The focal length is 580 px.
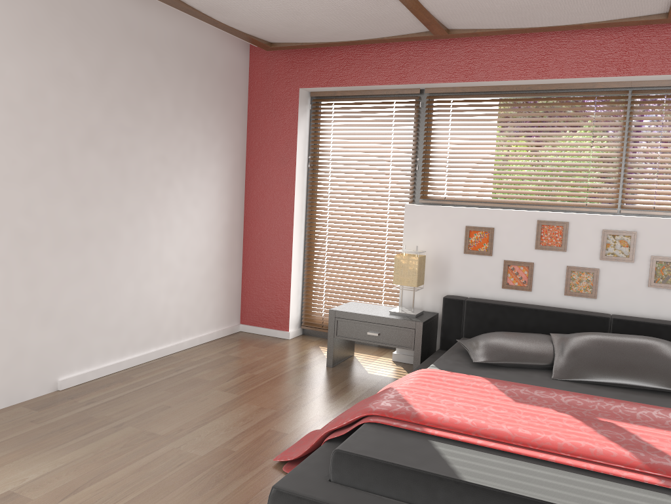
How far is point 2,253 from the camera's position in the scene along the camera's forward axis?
121 inches

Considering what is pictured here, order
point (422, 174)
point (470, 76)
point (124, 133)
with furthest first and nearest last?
1. point (422, 174)
2. point (470, 76)
3. point (124, 133)

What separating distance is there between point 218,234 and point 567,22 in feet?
9.70

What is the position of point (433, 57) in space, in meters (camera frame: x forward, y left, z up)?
(4.29, -0.72, 1.44)

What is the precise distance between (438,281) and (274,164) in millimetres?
1717

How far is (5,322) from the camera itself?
3.13 meters

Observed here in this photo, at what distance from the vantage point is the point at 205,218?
15.1 ft

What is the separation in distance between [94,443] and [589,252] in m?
3.16

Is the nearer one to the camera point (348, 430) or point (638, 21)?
point (348, 430)

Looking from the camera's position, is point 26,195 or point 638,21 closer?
point 26,195

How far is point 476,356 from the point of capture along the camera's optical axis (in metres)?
3.36

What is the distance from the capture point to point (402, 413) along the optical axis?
2.41 meters

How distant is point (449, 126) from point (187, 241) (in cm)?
219

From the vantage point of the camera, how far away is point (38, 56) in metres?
3.17

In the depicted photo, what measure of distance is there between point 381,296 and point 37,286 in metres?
2.57

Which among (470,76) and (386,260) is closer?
(470,76)

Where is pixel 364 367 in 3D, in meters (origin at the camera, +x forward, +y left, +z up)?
(4.26, -0.21, -0.84)

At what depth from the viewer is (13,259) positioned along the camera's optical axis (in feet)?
10.3

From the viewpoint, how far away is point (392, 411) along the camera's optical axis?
2.43 meters

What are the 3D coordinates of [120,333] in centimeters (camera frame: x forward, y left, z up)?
(389, 144, -54)

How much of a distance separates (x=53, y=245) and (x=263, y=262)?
1.96m

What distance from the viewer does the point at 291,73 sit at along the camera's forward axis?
4.80m

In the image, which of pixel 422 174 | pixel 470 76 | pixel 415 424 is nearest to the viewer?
pixel 415 424
